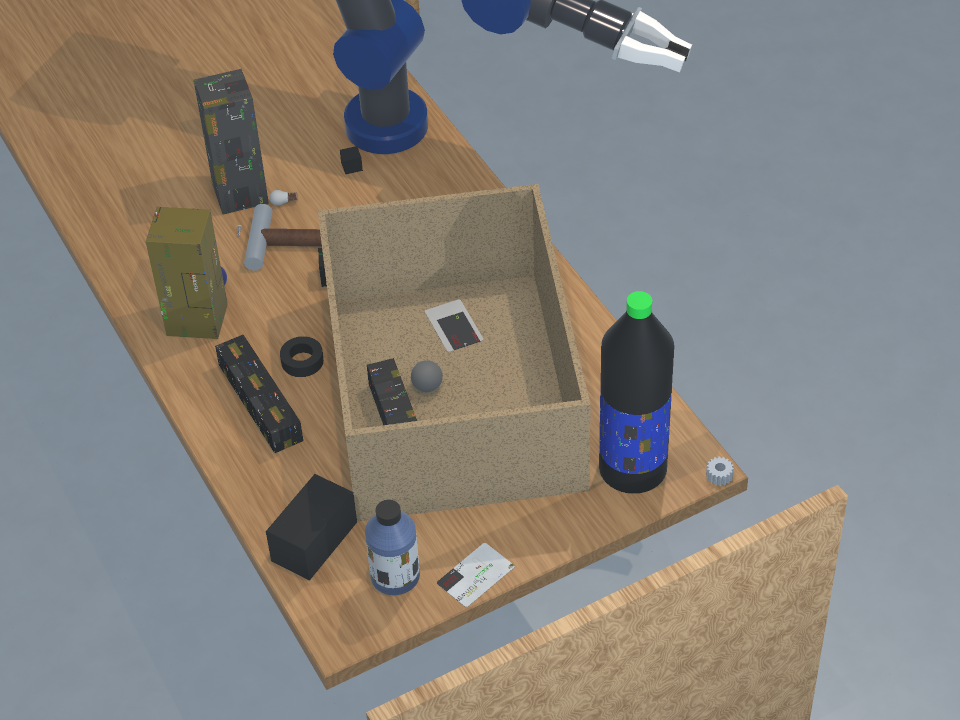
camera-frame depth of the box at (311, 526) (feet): 7.9
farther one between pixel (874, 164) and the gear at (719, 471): pixel (874, 164)
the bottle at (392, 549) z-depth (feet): 7.7
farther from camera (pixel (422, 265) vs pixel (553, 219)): pixel (553, 219)
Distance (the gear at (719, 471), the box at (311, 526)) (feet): 1.7
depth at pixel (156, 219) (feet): 8.6
